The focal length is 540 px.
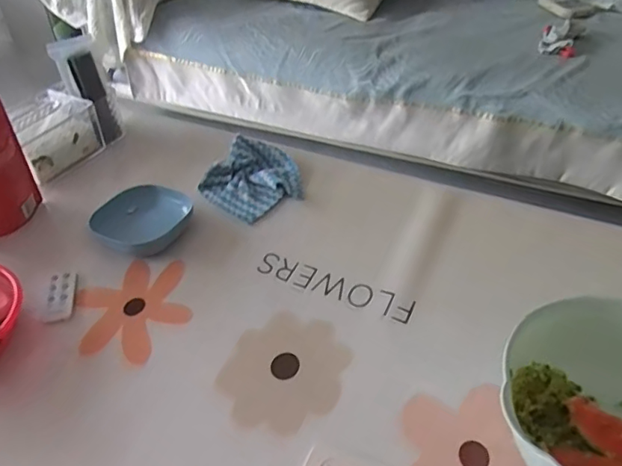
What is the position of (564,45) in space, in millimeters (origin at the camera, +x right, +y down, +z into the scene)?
(584, -435, 1290)

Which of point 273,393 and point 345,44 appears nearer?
point 273,393

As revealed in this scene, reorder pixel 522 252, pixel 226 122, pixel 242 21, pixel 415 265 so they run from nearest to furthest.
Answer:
pixel 415 265
pixel 522 252
pixel 242 21
pixel 226 122

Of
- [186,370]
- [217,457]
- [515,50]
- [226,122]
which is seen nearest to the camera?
[217,457]

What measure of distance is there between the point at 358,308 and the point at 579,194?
0.899 metres

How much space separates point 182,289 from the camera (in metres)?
0.708

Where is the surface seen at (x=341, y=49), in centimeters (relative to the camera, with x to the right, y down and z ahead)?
(7.4, -45.4, 134.4)

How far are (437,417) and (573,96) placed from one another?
90.5 centimetres

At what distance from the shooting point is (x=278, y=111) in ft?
5.049

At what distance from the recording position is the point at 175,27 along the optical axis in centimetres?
152.5

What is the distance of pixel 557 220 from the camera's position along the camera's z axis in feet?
2.678

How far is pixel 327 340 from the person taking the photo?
0.639 meters

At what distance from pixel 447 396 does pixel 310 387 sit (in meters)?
0.147

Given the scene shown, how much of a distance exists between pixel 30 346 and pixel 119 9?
3.827 feet

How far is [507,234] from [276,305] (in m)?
0.369

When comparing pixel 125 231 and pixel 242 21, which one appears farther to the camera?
pixel 242 21

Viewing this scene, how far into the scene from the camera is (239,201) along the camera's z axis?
0.833 metres

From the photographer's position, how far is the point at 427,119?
1372 millimetres

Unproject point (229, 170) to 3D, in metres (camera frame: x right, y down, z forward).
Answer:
(-0.133, -0.102, 0.875)

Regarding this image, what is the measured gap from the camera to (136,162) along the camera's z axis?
986mm

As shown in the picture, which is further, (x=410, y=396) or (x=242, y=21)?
(x=242, y=21)

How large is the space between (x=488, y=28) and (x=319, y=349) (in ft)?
3.577

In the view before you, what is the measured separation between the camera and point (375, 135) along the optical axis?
4.776 ft
